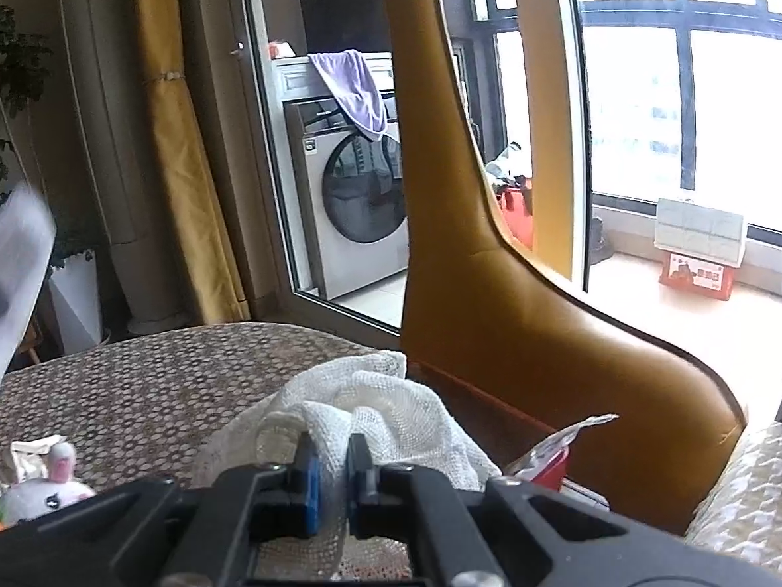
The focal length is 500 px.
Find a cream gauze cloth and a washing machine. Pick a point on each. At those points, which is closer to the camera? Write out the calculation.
Cream gauze cloth: pixel (364, 395), depth ≈ 15.1 cm
Washing machine: pixel (350, 180), depth ≈ 184.5 cm
Comparison: 15.1 < 184.5
Closer to the camera: cream gauze cloth
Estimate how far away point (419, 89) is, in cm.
68.4
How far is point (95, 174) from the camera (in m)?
1.605
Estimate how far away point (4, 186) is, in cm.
151.9
